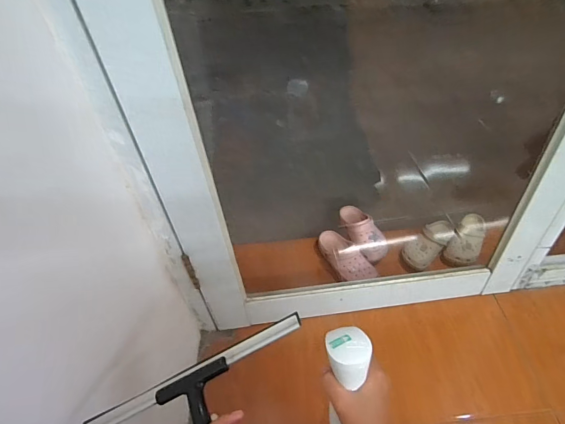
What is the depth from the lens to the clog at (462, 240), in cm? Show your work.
Edges: (482, 216), (453, 266)
Actual span across the line of sight ≈ 20.3 cm
Apparent span = √((482 − 453)² + (266 − 216)²) = 58 px
Focal length ≈ 360 px
Distance from the camera = focal length × actual span / apparent span = 360 × 20.3 / 58 = 126.0 cm
